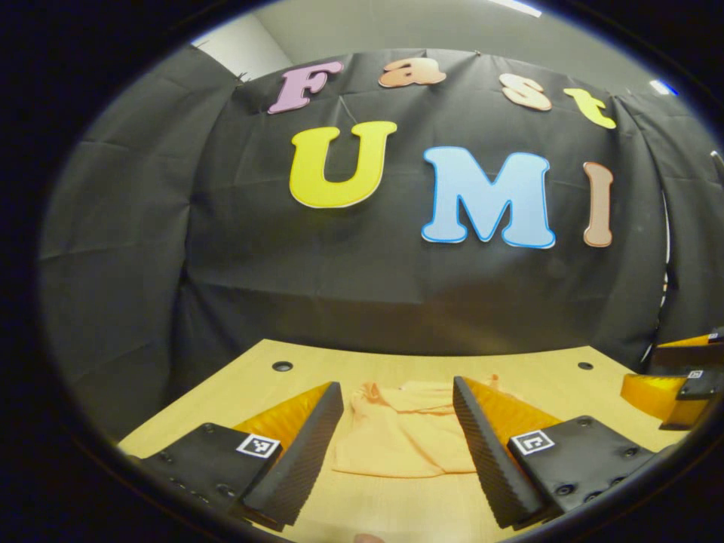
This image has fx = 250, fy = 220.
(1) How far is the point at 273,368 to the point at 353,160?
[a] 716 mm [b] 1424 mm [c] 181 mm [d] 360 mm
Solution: a
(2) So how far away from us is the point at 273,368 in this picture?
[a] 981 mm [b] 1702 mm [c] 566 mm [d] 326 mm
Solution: c
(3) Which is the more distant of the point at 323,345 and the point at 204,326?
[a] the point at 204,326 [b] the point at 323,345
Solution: a
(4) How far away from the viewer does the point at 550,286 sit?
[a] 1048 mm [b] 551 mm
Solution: b
